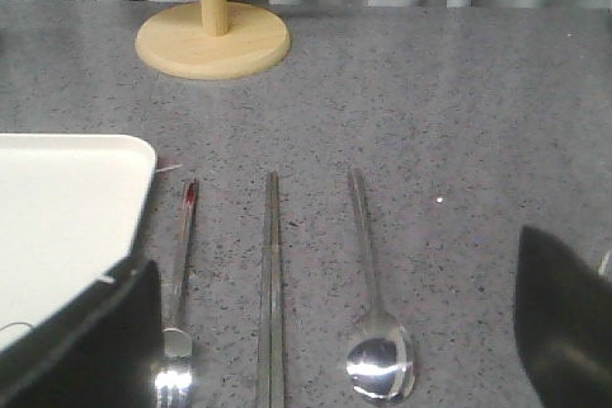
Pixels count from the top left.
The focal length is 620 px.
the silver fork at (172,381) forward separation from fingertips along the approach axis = 15.2 cm
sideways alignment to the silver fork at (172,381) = Left: 8.4 cm
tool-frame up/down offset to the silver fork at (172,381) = Down: 16.1 cm
